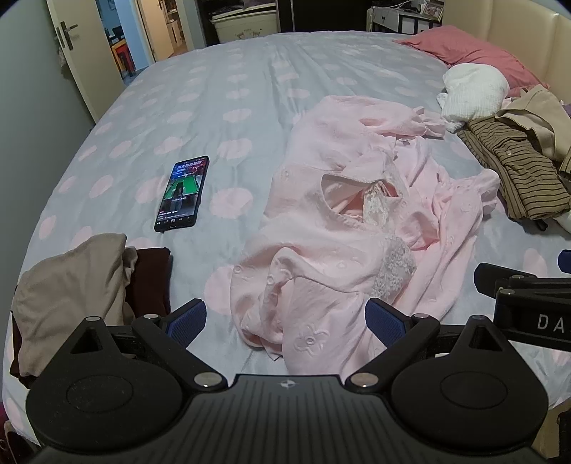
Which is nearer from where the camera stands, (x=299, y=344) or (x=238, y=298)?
(x=299, y=344)

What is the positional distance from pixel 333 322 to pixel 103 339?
0.581 feet

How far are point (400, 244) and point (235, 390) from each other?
0.805 feet

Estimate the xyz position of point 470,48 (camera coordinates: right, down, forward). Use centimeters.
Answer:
(78.9, -81.3, 70.3)

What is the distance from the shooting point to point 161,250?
342 millimetres

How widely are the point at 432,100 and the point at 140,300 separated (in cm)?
82.0

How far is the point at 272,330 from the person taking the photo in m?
0.24

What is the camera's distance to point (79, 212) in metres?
0.45

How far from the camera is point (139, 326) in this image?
0.08 meters

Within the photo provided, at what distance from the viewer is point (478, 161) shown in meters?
0.44

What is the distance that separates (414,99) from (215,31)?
7.116ft

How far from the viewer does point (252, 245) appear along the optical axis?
0.28 metres

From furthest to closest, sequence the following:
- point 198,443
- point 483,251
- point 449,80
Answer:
1. point 449,80
2. point 483,251
3. point 198,443

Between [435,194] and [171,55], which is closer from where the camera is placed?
[435,194]

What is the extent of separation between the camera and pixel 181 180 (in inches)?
17.57

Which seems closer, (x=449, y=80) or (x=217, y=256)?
(x=217, y=256)

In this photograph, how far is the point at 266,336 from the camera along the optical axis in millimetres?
247

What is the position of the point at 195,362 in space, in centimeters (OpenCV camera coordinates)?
(-2.6, 3.5, 6.5)

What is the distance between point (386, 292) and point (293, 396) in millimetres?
216

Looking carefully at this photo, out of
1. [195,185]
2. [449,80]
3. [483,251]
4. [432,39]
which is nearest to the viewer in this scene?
[483,251]

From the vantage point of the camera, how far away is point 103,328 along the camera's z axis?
7.2cm

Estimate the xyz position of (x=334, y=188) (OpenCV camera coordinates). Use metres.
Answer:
(0.057, -0.058, 0.307)

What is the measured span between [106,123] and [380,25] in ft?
6.21
